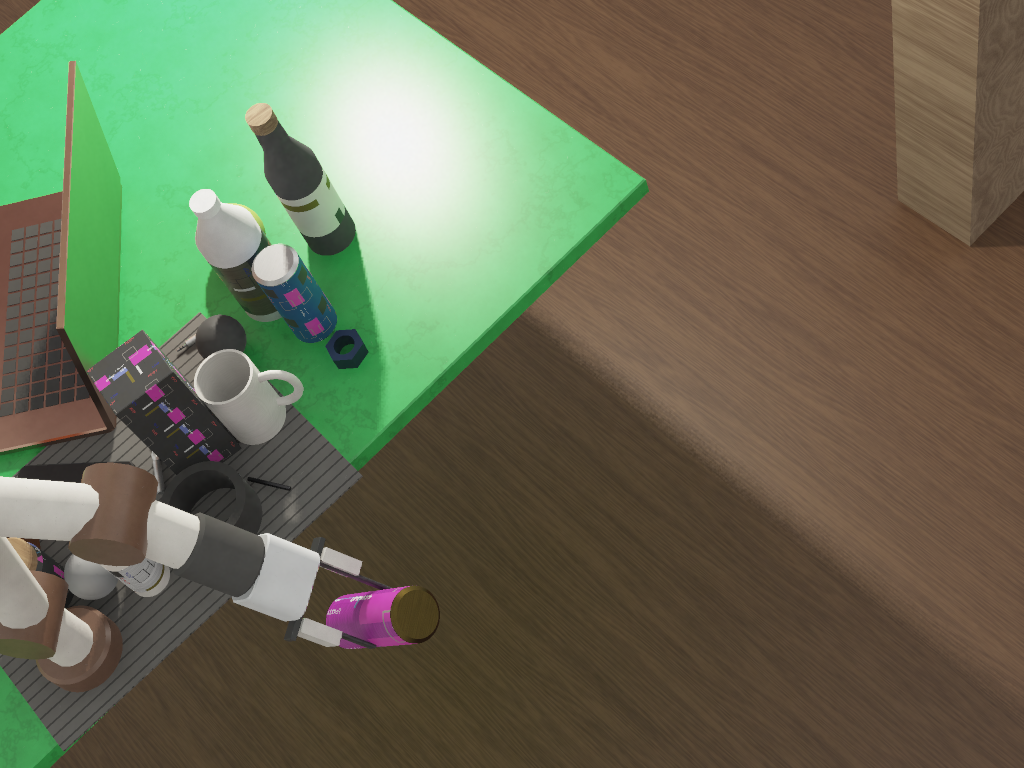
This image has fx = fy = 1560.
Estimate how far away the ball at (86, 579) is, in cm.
159.1
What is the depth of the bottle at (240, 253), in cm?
168.8
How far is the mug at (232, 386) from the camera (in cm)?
171.6
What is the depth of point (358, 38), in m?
1.962
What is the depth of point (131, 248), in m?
1.889
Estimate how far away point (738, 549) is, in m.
2.410
